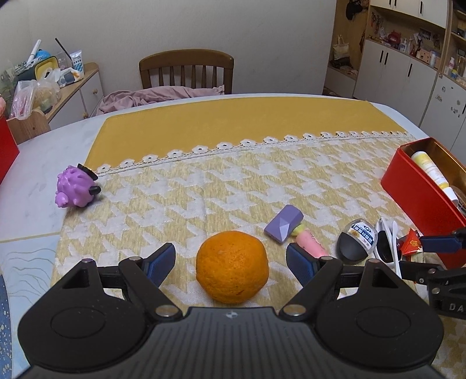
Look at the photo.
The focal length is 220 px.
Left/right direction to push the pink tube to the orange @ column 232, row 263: left.
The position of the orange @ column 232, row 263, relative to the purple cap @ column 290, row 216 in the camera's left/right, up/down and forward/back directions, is 5.6 cm to the left, 2.3 cm down and 6.7 cm back.
